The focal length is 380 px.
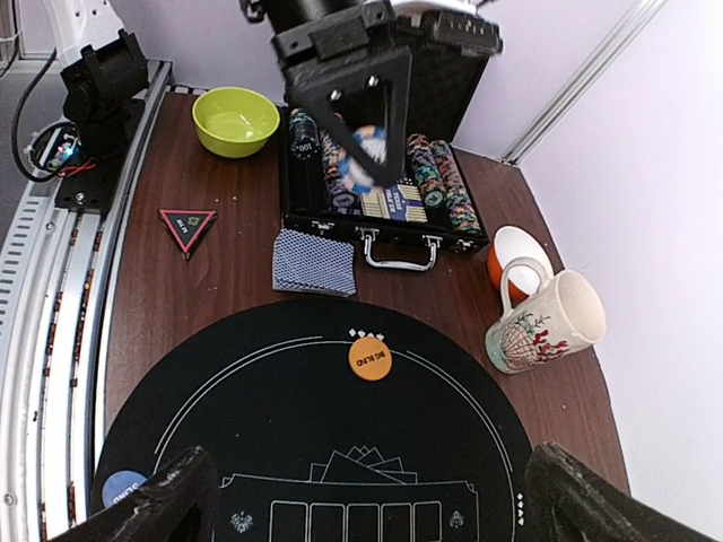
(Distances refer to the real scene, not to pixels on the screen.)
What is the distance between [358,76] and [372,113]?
34 millimetres

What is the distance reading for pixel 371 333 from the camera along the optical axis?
0.42 metres

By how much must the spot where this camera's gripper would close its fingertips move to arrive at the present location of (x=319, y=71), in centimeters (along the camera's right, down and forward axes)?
(-2.7, -16.0, 9.5)

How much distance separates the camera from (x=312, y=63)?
18.7cm

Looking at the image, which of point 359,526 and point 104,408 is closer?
point 104,408

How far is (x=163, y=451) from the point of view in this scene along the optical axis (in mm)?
271

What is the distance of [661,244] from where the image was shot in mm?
492

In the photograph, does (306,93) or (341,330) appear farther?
(341,330)

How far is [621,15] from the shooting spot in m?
0.50

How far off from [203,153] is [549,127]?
0.67 meters

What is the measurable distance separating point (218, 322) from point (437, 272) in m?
0.29

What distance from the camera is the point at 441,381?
0.42 metres

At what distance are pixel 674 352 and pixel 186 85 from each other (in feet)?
2.96

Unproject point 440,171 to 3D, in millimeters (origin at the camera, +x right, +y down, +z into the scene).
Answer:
(112, -150, 572)

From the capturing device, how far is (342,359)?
387mm

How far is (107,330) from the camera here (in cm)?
30.1

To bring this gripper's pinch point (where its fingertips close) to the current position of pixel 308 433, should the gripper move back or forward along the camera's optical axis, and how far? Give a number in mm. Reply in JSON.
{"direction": "forward", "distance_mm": 243}

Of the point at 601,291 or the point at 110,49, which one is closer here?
the point at 110,49

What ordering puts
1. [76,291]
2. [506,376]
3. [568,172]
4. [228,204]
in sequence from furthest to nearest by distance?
[568,172], [506,376], [228,204], [76,291]

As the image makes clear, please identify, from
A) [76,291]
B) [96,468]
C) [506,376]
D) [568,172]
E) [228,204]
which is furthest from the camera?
[568,172]

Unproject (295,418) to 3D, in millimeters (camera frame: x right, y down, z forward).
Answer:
(-67, 140, 337)

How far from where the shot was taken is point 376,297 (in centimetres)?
44.7

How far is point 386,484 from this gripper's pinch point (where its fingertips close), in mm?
290

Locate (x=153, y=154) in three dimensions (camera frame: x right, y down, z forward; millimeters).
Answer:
(-268, -143, 416)

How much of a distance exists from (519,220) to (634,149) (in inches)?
10.15

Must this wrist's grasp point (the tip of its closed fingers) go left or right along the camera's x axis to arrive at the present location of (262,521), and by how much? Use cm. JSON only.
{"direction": "left", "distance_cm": 9.2}

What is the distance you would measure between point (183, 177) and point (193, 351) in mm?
215
